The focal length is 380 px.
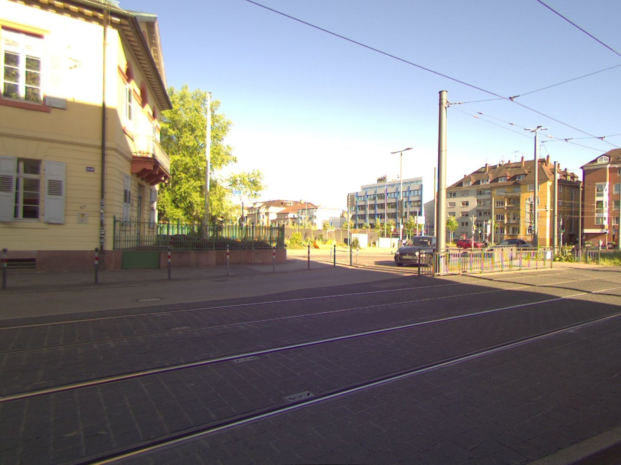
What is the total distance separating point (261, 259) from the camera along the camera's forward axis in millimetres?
17837

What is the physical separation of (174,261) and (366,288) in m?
8.95

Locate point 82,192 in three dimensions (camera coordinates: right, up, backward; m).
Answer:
(-8.01, 1.38, -13.92)

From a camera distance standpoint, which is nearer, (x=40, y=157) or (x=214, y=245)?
(x=40, y=157)

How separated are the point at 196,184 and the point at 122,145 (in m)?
41.8

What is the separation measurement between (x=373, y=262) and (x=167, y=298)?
1260 cm

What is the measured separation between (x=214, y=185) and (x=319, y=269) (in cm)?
4553

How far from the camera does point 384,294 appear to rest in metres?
8.63

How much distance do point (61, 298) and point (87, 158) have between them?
23.2 ft

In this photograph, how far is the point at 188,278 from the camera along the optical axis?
12.2 metres

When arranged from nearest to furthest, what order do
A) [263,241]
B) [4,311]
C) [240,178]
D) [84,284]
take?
[4,311]
[84,284]
[263,241]
[240,178]

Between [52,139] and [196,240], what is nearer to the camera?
[52,139]

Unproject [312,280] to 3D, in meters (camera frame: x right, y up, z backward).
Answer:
(0.07, -1.41, -11.60)

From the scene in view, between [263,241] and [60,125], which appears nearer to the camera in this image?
[60,125]

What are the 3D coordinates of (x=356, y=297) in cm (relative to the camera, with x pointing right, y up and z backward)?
(101, -136, -824)

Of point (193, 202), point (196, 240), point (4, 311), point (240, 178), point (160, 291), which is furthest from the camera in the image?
point (240, 178)

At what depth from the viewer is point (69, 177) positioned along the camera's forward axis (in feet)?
45.0

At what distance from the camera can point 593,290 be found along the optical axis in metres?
9.73

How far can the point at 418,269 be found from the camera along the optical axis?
15075mm

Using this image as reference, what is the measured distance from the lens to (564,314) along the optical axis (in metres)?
6.59

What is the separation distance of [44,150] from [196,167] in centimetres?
4427

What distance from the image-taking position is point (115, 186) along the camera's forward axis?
14911mm

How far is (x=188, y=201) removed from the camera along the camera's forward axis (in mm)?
54487
